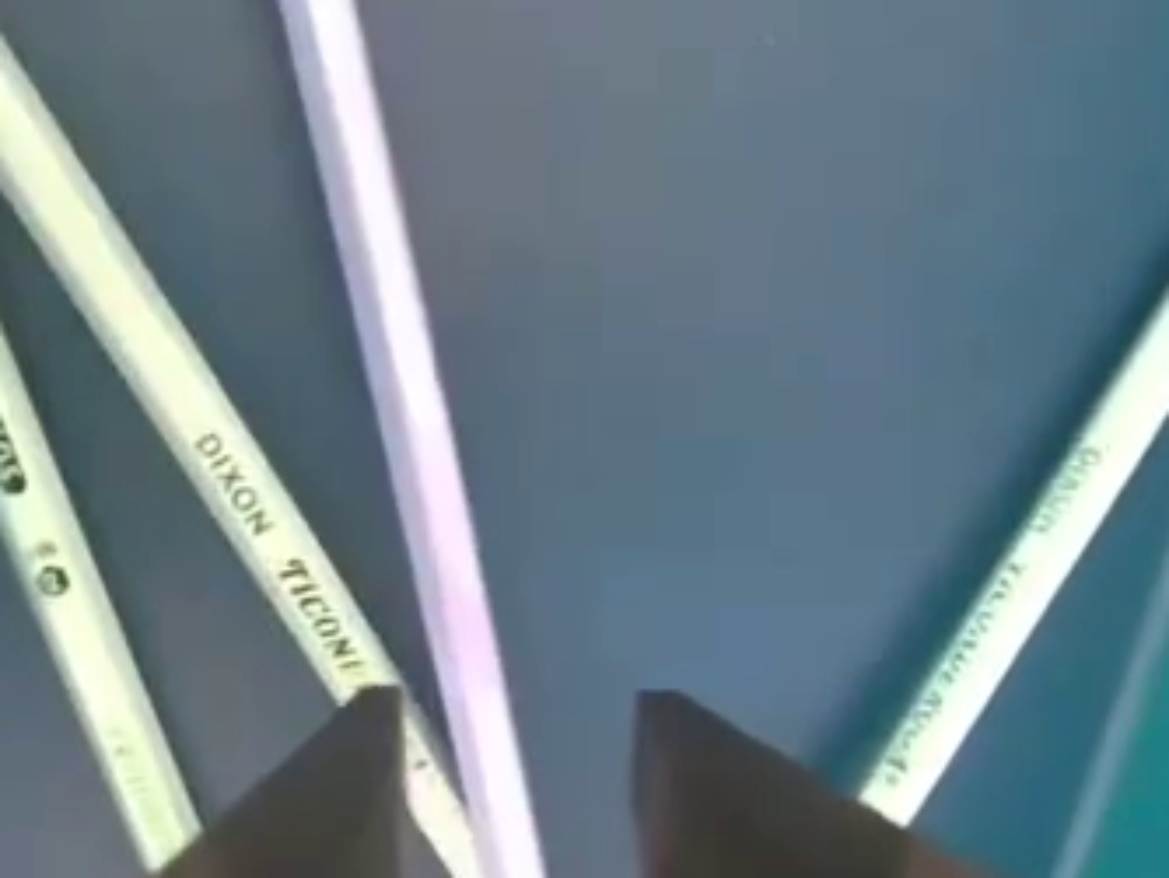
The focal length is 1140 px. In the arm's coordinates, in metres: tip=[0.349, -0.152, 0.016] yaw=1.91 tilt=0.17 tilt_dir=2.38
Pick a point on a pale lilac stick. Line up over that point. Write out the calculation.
Pale lilac stick: pixel (407, 459)
Going straight down, the gripper lands at: (502, 688)
Offset right in the picture ≈ -0.010 m
Offset up in the picture ≈ 0.025 m
Picture right, in the arm's axes = (cos(yaw), sin(yaw)) = (cos(1.91), sin(1.91)) = (-0.333, 0.943)
Picture up, in the arm's axes = (-sin(yaw), cos(yaw)) = (-0.943, -0.333)
Move = offset right · picture right + offset up · picture up = -0.010 · (-0.333, 0.943) + 0.025 · (-0.943, -0.333) = (-0.020, -0.018) m
Goal = tip + move = (0.349, -0.152) + (-0.020, -0.018) = (0.329, -0.170) m
Length of the move = √((-0.020)² + (-0.018)²) = 0.027 m
Lined up before the move (within 0.02 m)? 0.027 ≥ 0.02, so no
